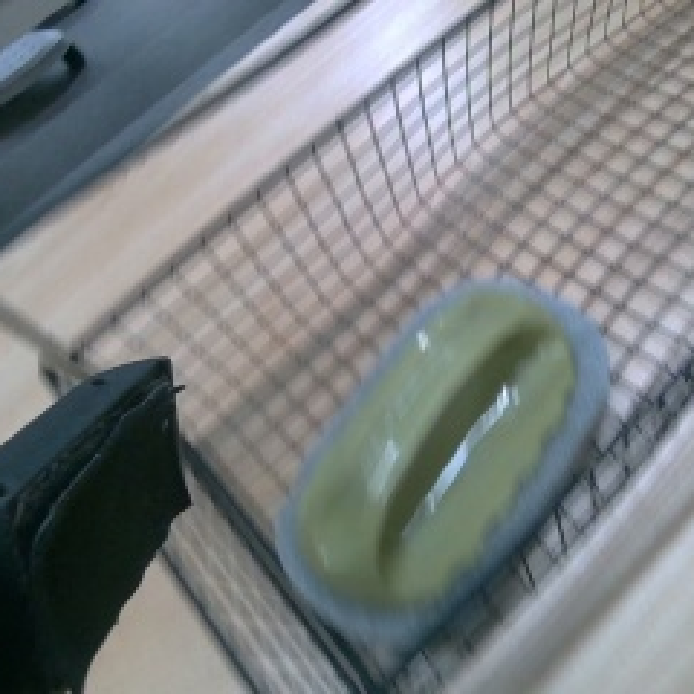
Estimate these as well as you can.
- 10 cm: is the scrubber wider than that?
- no
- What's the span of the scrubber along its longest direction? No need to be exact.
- 13 cm
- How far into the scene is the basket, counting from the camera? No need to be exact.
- 28 cm
